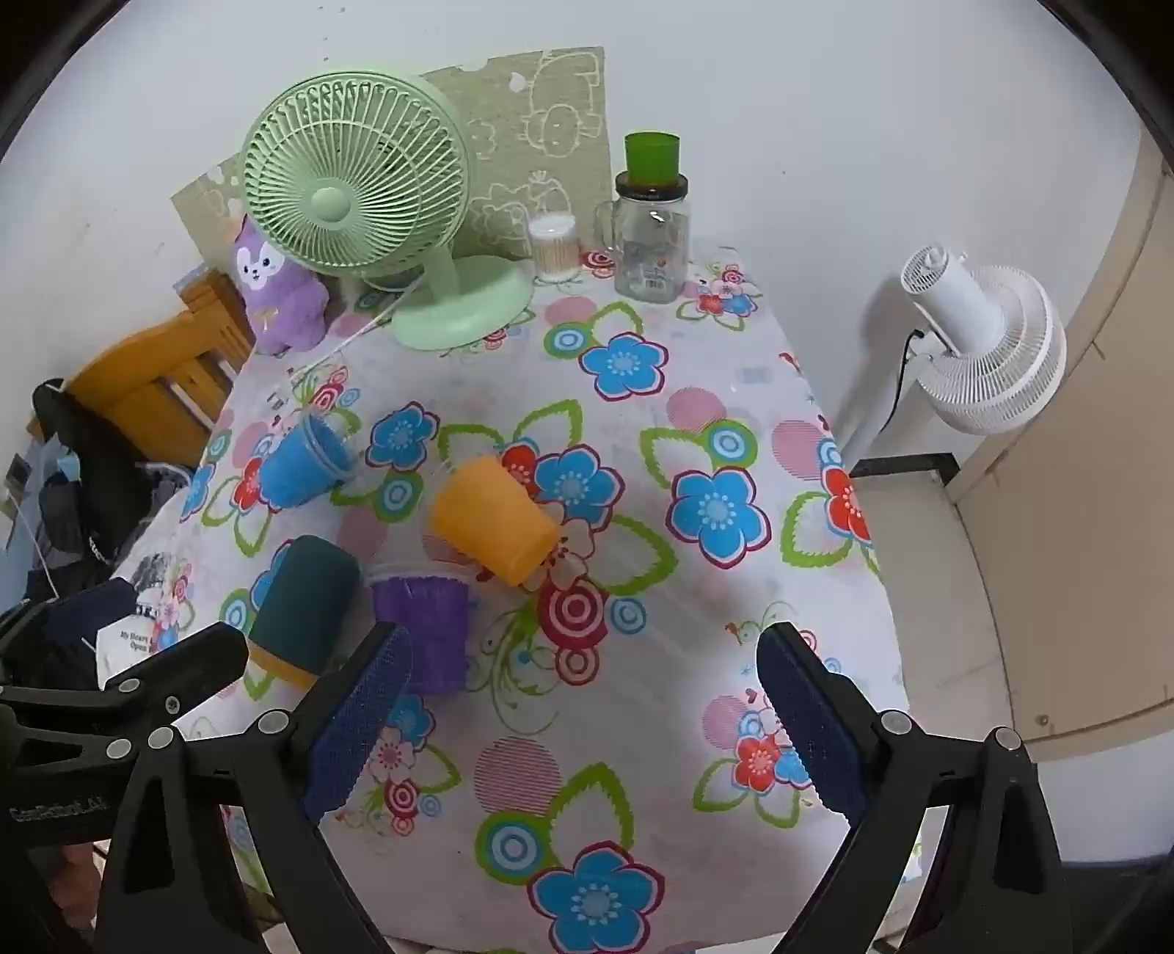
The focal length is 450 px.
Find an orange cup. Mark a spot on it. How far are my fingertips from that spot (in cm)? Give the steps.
Where the fingertips would meet: at (587, 627), depth ≈ 12.9 cm
Orange cup: at (483, 511), depth ≈ 28.6 cm
Ahead = object depth - fingertip depth = 28.6 - 12.9 = 15.7 cm
Right of the fingertips ≈ -6.5 cm
Down from the fingertips ≈ -3.0 cm
Straight-line distance = √(ahead² + right² + down²) = √(15.7² + (-6.5)² + (-3.0)²) = 17.3 cm
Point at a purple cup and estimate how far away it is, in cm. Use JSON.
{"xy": [430, 607], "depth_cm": 25.3}
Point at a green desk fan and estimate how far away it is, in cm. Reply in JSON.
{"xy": [356, 164], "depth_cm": 22.9}
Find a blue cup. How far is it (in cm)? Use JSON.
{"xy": [312, 459], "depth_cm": 33.2}
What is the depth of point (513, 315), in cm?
46.8
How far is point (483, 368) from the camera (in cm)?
43.4
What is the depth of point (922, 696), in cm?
83.0
